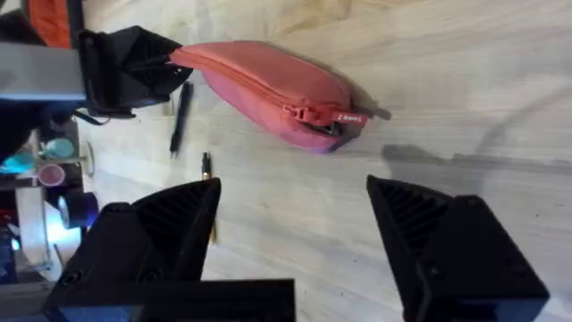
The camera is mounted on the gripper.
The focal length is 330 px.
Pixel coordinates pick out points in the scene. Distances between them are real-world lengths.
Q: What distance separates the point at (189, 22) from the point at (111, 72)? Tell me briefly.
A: roughly 0.178 meters
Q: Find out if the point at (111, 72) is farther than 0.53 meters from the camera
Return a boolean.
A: False
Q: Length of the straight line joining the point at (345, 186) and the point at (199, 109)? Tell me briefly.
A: Somewhere around 0.288 meters.
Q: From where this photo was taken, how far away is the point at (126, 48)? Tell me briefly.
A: The depth is 0.382 meters.
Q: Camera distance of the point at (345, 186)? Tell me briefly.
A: I'd say 0.344 meters.
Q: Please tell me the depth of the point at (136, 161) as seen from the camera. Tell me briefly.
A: The camera is 0.707 meters from the point at (136, 161).
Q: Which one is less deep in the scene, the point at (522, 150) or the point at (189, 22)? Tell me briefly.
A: The closer one is the point at (522, 150).
